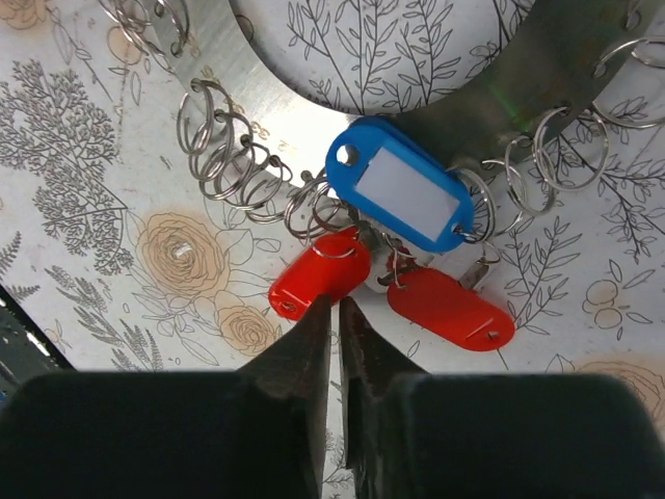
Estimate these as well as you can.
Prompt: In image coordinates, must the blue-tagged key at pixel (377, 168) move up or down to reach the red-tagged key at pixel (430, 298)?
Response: down

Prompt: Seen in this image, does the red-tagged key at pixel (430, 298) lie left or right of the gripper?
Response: right

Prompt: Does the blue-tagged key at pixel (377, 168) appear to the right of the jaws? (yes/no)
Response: yes

